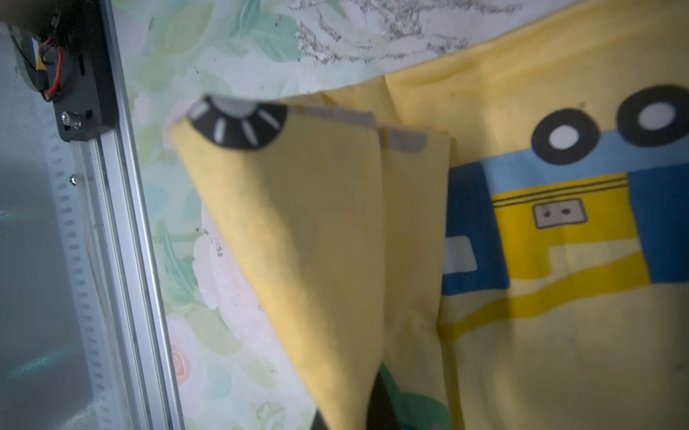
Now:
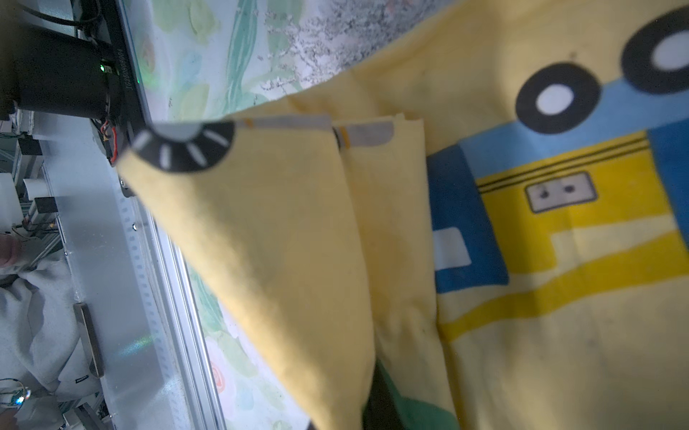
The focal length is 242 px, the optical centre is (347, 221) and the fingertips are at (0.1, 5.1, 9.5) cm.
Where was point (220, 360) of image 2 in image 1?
[187, 341]
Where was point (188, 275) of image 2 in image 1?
[150, 238]
